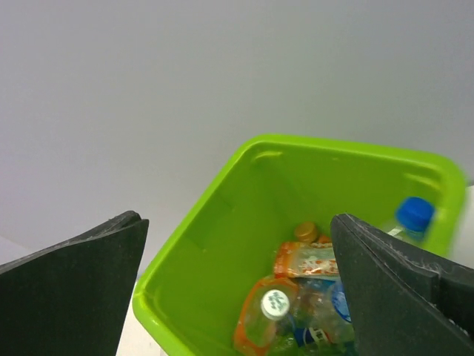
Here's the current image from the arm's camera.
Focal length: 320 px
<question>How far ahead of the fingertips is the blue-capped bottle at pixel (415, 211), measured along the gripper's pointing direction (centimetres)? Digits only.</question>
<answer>7.9</answer>
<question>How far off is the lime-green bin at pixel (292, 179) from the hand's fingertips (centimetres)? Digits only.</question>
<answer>35.9</answer>
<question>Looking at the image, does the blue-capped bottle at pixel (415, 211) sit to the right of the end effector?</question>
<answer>yes</answer>
